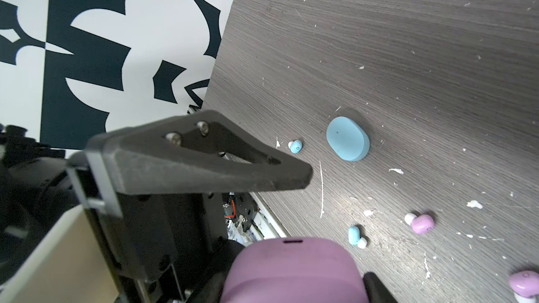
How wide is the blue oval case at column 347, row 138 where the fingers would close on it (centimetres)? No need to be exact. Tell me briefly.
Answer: In reality, the blue oval case at column 347, row 138 is 4 centimetres wide.
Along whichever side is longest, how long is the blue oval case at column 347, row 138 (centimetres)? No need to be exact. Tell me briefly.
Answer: Along its longest axis, the blue oval case at column 347, row 138 measures 6 centimetres.
